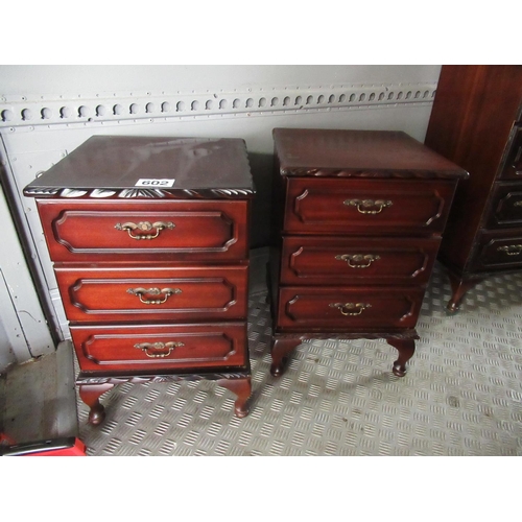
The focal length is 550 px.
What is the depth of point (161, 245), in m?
1.105
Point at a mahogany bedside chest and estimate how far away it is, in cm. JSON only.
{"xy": [151, 261], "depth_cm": 112.0}
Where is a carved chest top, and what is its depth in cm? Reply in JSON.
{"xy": [149, 169], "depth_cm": 113.7}
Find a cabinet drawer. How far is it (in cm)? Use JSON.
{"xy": [144, 231], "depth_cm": 108.7}
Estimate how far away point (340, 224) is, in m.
1.236
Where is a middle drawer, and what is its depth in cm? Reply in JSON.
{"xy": [152, 292], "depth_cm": 116.3}
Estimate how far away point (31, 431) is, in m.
1.337
